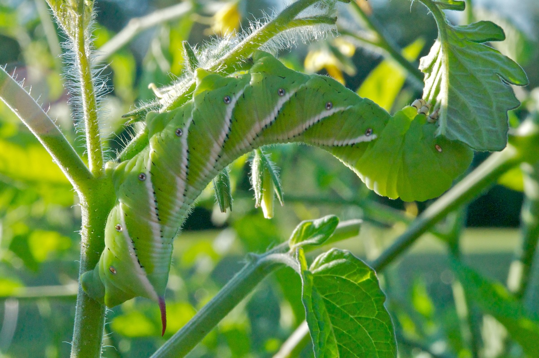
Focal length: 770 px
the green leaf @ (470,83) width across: 0.6 inches
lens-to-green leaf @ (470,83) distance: 4.5 inches
